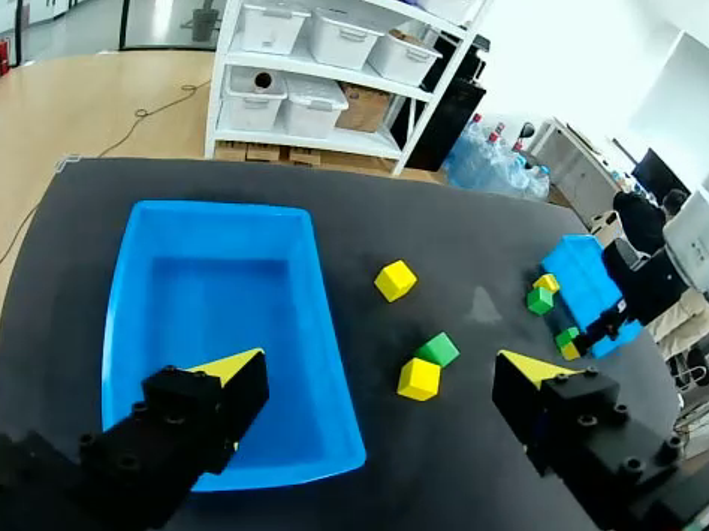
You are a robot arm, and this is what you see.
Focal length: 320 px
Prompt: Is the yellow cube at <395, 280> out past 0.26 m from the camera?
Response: yes

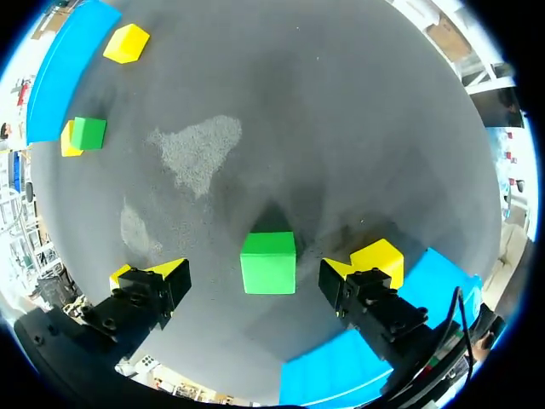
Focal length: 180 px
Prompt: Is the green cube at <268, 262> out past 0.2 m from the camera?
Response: no

